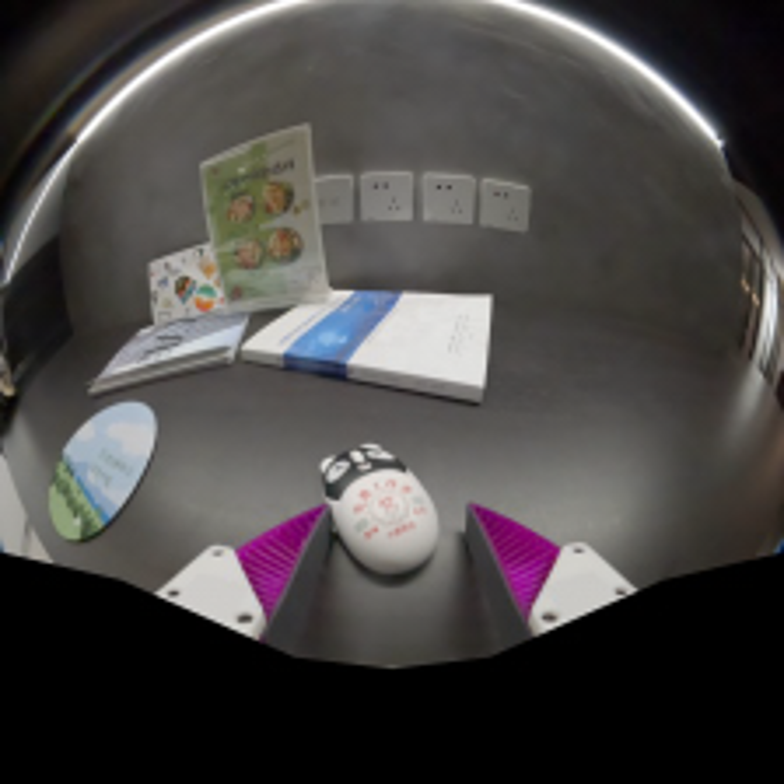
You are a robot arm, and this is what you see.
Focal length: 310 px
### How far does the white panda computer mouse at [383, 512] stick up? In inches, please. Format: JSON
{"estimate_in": 1.9}

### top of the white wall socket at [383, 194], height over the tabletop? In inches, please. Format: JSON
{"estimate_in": 9.1}

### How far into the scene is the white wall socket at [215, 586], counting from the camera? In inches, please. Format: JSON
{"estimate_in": 2.8}

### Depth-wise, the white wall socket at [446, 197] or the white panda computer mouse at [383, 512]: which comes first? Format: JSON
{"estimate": "white panda computer mouse"}

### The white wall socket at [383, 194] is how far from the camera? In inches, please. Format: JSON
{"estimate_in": 17.2}

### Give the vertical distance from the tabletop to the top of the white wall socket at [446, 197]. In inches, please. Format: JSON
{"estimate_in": 9.1}

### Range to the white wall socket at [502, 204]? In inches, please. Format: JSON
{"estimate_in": 16.8}

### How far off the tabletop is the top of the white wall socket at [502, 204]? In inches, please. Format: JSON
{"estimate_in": 9.1}

